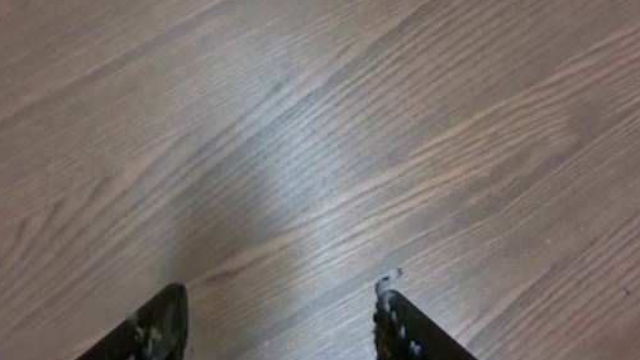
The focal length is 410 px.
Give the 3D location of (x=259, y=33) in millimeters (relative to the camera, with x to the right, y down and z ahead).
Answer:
(-57, -139, 380)

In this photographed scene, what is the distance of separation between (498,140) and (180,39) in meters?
0.321

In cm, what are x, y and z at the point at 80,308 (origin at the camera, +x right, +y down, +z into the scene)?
(-21.3, 11.5, 35.2)

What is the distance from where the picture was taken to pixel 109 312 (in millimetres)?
356

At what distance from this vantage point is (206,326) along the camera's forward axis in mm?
369

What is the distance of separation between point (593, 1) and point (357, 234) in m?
0.341

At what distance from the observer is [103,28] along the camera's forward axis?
1.177ft

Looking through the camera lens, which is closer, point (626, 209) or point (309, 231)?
point (309, 231)

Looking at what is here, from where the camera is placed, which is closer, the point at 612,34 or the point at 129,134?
the point at 129,134

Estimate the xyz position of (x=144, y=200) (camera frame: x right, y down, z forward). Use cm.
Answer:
(-15.9, 1.8, 36.2)

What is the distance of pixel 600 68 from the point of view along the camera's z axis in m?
0.430

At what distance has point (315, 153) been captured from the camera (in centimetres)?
38.6

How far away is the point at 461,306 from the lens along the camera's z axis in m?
0.404

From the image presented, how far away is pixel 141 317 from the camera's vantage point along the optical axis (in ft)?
0.239

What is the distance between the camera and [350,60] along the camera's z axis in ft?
1.288

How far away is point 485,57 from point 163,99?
313 mm

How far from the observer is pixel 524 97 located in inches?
16.43

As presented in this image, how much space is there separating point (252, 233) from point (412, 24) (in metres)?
0.253

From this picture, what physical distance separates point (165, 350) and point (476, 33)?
1.379ft

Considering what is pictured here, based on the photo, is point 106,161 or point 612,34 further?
point 612,34

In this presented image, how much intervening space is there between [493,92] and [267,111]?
0.732ft
